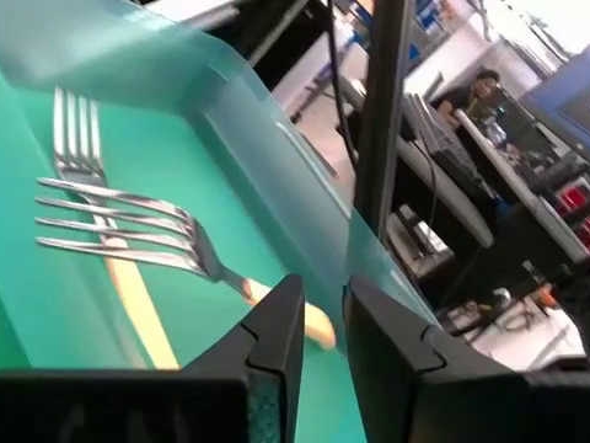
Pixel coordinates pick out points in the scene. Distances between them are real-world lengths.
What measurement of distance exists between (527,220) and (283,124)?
480 millimetres

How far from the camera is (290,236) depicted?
10.58 inches

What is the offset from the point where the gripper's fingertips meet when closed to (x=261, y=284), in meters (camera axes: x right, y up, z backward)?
(-0.029, -0.020, -0.138)

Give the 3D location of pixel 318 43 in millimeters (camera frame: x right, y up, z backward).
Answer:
(60, 449, -1010)

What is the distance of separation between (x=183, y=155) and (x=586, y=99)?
93.5 centimetres

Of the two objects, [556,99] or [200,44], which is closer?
[200,44]

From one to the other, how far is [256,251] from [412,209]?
400 millimetres

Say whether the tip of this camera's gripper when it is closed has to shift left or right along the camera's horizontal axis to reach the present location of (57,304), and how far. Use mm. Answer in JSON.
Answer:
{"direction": "left", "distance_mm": 84}

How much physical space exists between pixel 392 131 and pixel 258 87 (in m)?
0.097

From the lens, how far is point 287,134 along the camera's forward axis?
267mm

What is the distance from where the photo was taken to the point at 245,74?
0.276 m

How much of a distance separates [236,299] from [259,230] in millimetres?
68

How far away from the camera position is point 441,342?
68mm

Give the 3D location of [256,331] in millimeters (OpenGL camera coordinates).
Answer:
(-7, -20, -71)

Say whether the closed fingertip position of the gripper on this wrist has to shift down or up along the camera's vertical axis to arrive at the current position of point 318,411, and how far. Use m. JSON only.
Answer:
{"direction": "down", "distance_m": 0.084}

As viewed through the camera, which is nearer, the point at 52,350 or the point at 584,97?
the point at 52,350

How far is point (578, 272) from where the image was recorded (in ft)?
1.461

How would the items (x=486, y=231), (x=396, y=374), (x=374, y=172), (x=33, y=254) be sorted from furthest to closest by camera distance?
(x=486, y=231), (x=374, y=172), (x=33, y=254), (x=396, y=374)

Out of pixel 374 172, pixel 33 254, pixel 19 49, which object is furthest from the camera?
pixel 374 172

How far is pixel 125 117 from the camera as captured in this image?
0.251m

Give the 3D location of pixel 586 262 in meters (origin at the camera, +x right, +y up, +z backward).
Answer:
(0.324, -0.046, -0.448)

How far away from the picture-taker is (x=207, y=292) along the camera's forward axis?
0.692 ft

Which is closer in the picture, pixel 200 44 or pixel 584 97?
pixel 200 44

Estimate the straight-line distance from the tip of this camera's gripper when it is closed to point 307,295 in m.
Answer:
0.159

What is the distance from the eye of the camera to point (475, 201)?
2.199ft

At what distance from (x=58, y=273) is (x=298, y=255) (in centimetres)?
16.1

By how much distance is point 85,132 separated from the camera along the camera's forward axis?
0.212m
